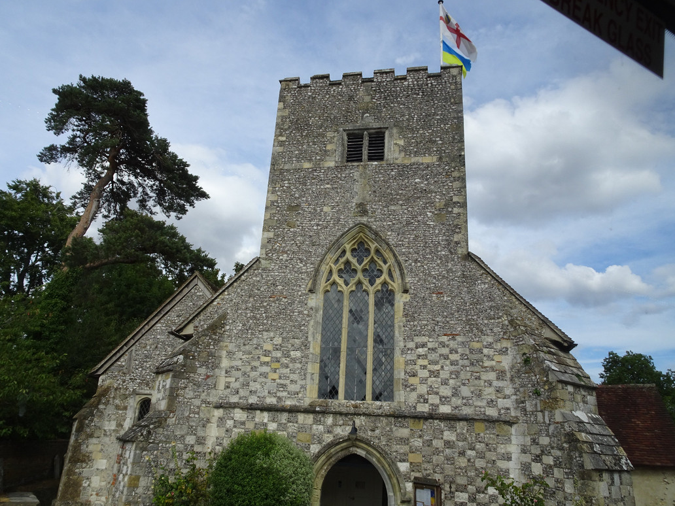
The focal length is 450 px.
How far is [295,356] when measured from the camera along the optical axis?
10.3 m

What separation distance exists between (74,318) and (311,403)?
11.1 meters

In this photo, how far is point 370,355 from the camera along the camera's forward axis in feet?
33.6

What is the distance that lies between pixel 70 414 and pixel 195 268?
662cm

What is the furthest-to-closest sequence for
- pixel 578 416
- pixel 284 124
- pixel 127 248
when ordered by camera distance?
pixel 127 248, pixel 284 124, pixel 578 416

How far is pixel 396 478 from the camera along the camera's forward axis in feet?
29.3

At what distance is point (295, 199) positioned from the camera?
468 inches

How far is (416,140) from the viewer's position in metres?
11.9

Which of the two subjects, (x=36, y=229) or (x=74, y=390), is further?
(x=36, y=229)

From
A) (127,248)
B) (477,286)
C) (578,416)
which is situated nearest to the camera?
(578,416)

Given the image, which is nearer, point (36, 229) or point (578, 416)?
point (578, 416)

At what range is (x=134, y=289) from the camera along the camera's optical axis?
21179 millimetres

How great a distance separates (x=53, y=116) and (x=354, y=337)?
1548cm

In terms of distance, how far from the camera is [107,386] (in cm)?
1240

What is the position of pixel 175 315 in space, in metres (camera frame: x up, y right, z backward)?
(-1.80, -4.67, -13.05)

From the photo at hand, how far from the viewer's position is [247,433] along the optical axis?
9.66 meters

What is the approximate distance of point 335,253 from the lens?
11220 millimetres

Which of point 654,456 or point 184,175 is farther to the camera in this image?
point 184,175

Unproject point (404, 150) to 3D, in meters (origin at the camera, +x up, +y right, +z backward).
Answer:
(2.73, 1.78, -11.85)

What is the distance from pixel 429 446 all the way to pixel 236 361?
182 inches

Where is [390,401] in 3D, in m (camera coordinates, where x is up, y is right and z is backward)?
(-3.21, 1.16, -9.71)

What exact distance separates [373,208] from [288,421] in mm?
5419

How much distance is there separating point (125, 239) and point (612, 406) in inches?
694
